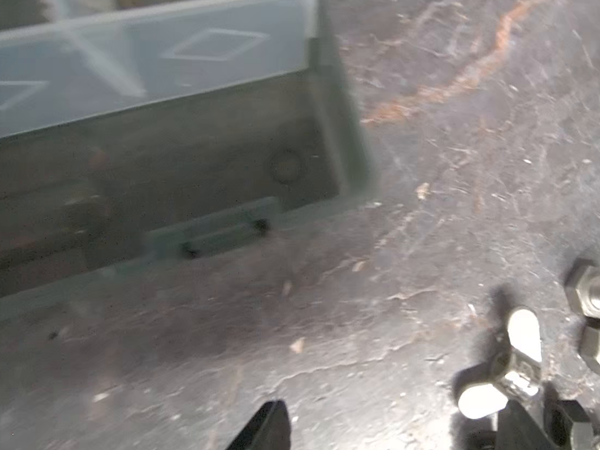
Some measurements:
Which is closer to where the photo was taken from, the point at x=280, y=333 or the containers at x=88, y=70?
containers at x=88, y=70
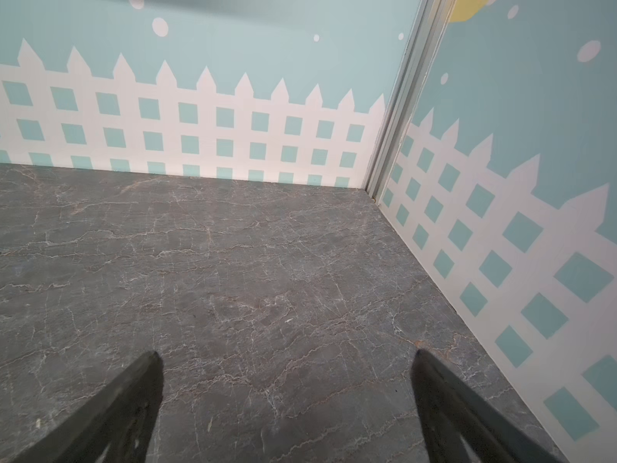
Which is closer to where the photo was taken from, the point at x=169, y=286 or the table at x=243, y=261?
point at x=169, y=286
